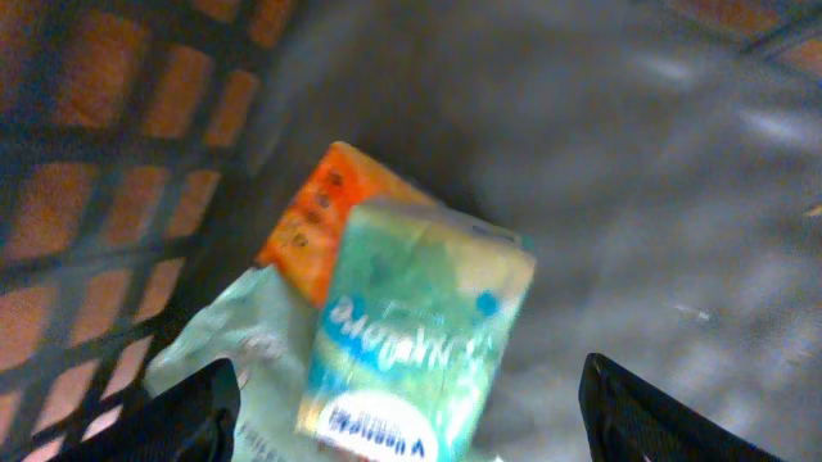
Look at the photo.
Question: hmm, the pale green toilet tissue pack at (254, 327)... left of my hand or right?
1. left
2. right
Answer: 1

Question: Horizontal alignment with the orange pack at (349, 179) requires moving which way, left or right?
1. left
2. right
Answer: 1

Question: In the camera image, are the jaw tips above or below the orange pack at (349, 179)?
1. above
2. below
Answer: 2

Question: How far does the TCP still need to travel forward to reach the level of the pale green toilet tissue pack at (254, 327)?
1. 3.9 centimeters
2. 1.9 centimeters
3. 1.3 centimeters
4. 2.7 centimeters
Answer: 1

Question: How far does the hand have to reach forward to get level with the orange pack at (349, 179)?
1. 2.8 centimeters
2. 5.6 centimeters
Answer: 2

